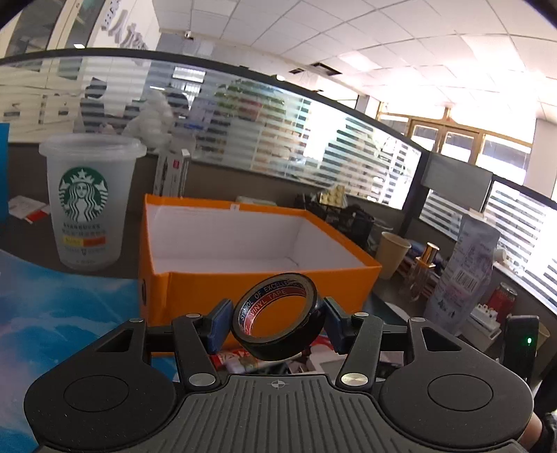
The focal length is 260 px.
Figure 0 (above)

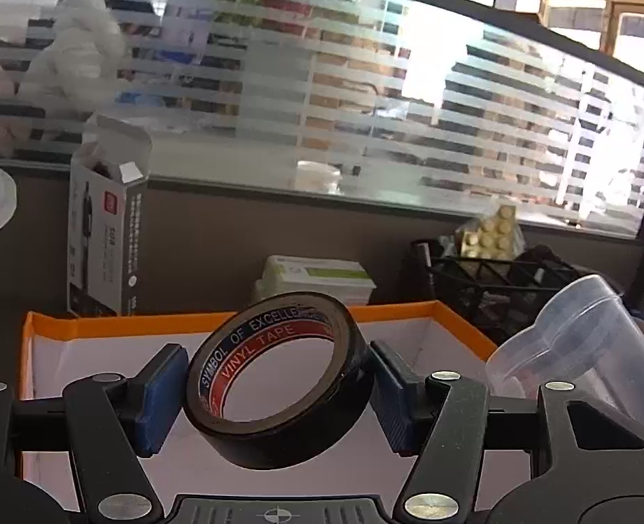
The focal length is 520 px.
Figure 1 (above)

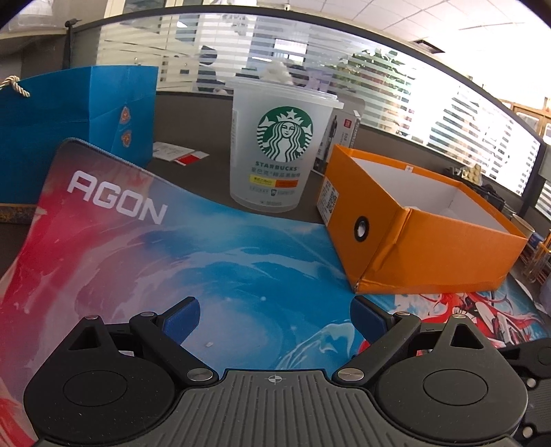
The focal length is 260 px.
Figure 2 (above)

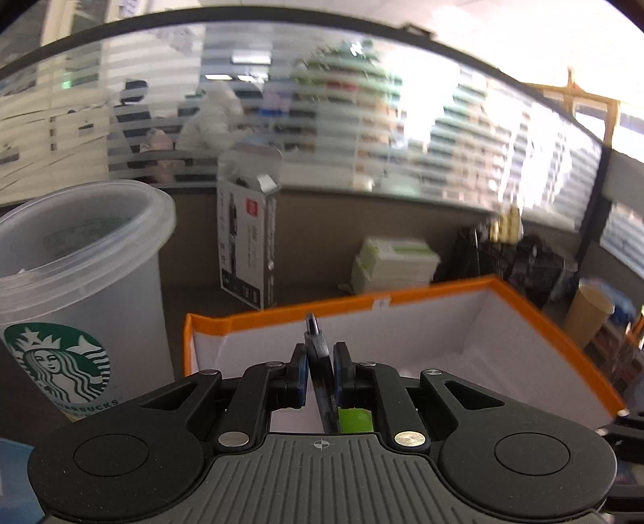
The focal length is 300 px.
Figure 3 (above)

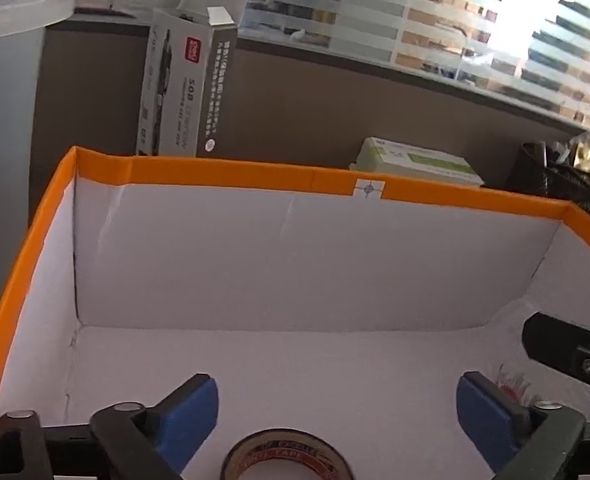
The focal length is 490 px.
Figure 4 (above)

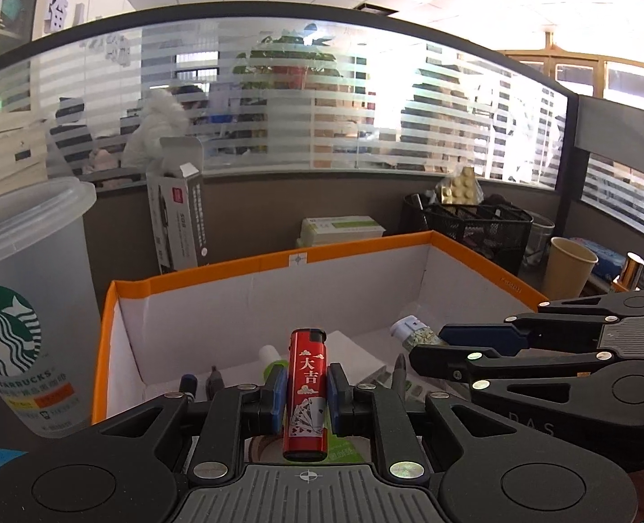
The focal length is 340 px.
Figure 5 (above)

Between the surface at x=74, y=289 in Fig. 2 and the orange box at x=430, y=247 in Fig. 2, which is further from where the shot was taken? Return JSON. {"result": "orange box at x=430, y=247 in Fig. 2"}
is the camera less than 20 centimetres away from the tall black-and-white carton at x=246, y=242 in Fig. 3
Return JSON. {"result": false}
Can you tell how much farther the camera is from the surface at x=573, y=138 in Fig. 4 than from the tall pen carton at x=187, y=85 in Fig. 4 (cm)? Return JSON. {"result_cm": 8.9}
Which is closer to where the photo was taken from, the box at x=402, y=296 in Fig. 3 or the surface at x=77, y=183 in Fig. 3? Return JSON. {"result": "box at x=402, y=296 in Fig. 3"}
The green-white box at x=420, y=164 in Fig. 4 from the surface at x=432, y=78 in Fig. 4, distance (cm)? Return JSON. {"result_cm": 7.8}
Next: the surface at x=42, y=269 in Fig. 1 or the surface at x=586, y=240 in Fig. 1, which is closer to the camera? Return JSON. {"result": "surface at x=42, y=269 in Fig. 1"}
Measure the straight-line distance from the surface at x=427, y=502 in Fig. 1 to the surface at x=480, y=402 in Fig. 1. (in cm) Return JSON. {"result_cm": 3.3}
